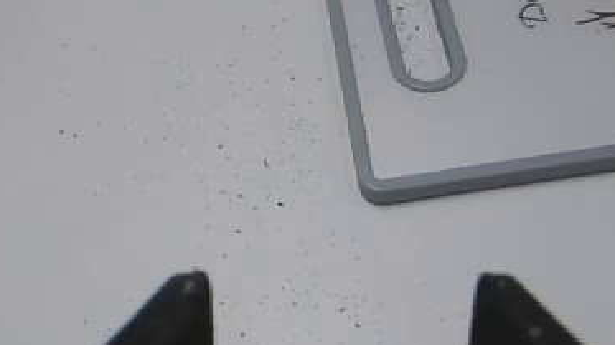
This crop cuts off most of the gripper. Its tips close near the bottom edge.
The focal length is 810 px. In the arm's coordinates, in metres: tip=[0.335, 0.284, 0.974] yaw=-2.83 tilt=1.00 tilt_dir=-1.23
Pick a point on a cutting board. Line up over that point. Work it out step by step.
Cutting board: pixel (454, 152)
Where the gripper would land: below the image
Error right in the image ≈ 0.053 m
Error up in the image ≈ 0.186 m
Image right, in the arm's axes = (cos(yaw), sin(yaw)) = (cos(-2.83), sin(-2.83)) = (-0.952, -0.307)
Image up, in the arm's axes = (-sin(yaw), cos(yaw)) = (0.307, -0.952)
Move = error right × image right + error up × image up = 0.053 × (-0.952, -0.307) + 0.186 × (0.307, -0.952) = (0.007, -0.193) m
New position = tip + move = (0.335, 0.284) + (0.007, -0.193) = (0.342, 0.091) m
Distance to move = √(0.007² + (-0.193)²) = 0.193 m
Lined up already (within 0.02 m)? 0.193 ≥ 0.02, so no
